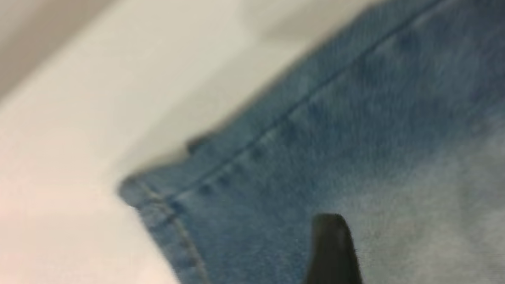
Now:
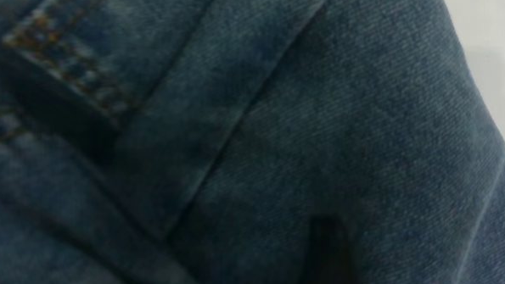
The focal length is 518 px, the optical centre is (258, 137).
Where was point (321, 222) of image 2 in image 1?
on the gripper
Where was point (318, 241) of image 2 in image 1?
on the gripper
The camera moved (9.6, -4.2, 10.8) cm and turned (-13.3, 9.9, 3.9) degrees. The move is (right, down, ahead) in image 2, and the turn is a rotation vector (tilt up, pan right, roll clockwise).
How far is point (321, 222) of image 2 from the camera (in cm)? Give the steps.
In image 1: it moves with the camera, so can't triangulate
Depth ≈ 12.0 cm
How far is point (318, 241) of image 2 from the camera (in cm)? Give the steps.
In image 1: it moves with the camera, so can't triangulate
Depth ≈ 11.1 cm
